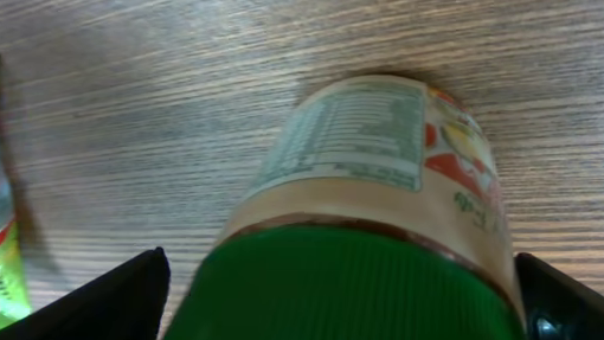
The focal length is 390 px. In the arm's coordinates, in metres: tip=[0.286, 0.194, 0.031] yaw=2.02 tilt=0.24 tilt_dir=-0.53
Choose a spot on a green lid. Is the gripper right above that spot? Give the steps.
Green lid: at (299, 284)
Going straight down, the gripper lands at: (364, 165)
Error right in the picture ~ 0.000 m
Error up in the picture ~ 0.033 m (measured in the arm's xy plane; from this camera angle, the point appears below the landing spot)
Picture right, in the arm's axes = (cos(yaw), sin(yaw)) = (cos(2.02), sin(2.02)) = (-0.434, 0.901)
Picture up, in the arm's axes = (-sin(yaw), cos(yaw)) = (-0.901, -0.434)
Move = error right * picture right + error up * picture up = 0.000 * (-0.434, 0.901) + 0.033 * (-0.901, -0.434) = (-0.030, -0.014) m
New position = tip + move = (0.286, 0.194) + (-0.030, -0.014) = (0.256, 0.180) m
Distance to move = sqrt((-0.030)**2 + (-0.014)**2) = 0.033 m
Lined up (within 0.02 m)? 0.033 >= 0.02, so no
